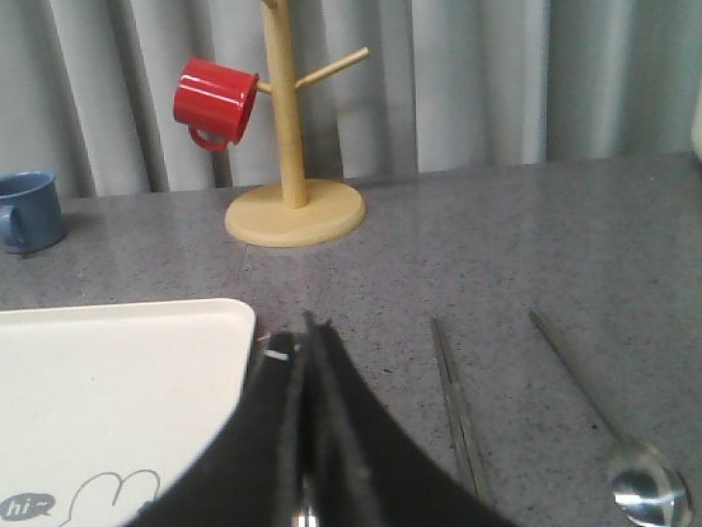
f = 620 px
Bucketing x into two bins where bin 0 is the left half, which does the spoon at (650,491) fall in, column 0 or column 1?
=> column 1
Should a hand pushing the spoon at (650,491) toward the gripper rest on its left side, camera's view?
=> no
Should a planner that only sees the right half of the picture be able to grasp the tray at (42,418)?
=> no
